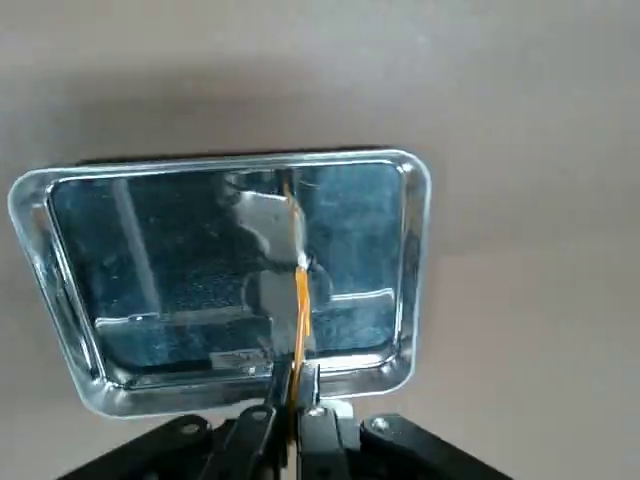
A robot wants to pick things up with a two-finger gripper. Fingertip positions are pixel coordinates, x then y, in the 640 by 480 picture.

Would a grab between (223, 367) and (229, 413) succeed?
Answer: Yes

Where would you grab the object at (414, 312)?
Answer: [[222, 416], [231, 363]]

